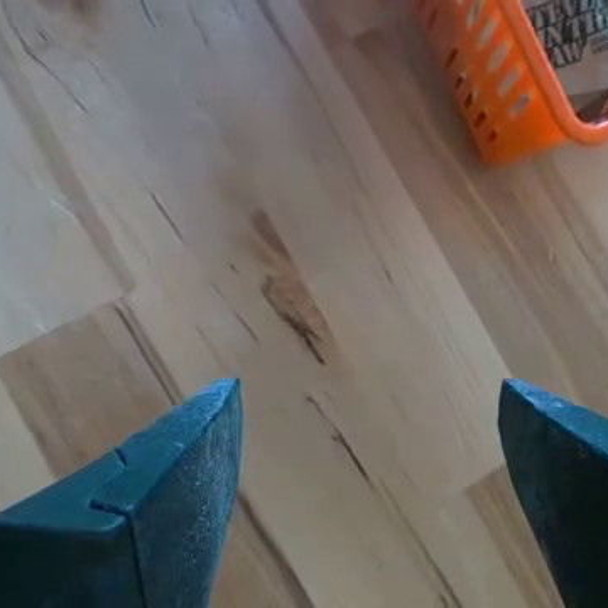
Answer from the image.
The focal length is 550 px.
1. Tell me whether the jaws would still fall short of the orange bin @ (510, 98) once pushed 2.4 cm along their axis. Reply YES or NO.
YES.
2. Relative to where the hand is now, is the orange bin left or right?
right
